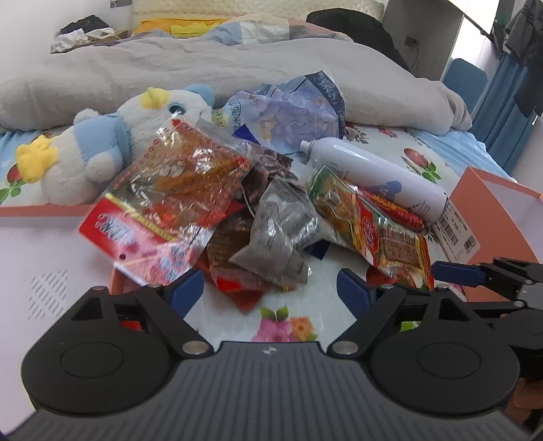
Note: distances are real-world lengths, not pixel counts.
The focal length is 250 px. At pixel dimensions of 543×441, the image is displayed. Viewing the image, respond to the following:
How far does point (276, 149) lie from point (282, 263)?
0.199 metres

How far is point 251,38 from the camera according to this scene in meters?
0.716

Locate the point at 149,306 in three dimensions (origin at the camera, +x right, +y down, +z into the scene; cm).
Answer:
(-4.3, 3.3, 7.7)

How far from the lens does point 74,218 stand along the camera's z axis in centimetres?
22.3

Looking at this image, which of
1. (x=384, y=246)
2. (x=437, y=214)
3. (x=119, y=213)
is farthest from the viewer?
(x=437, y=214)

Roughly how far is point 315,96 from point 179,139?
8.83 inches

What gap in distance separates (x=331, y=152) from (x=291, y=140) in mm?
62

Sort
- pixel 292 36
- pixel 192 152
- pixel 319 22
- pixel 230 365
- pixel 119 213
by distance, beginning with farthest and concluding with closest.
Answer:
pixel 319 22 → pixel 292 36 → pixel 192 152 → pixel 119 213 → pixel 230 365

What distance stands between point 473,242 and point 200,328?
1.076 feet

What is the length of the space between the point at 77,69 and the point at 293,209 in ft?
1.671

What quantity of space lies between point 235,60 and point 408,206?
0.455 metres

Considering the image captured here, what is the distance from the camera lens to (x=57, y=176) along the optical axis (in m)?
0.184

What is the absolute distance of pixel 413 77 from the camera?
70.8 centimetres

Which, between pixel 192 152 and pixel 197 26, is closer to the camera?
pixel 192 152

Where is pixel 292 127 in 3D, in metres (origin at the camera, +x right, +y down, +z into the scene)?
(0.031, -0.124, 0.353)

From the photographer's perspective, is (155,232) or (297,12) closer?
(155,232)

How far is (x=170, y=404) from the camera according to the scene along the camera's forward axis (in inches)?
1.51

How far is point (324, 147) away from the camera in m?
0.342

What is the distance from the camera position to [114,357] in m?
0.048

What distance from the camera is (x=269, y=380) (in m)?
0.049

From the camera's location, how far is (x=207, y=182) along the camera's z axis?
23.9 cm

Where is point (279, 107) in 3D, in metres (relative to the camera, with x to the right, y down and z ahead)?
(0.013, -0.150, 0.338)

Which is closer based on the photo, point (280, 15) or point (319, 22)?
point (319, 22)
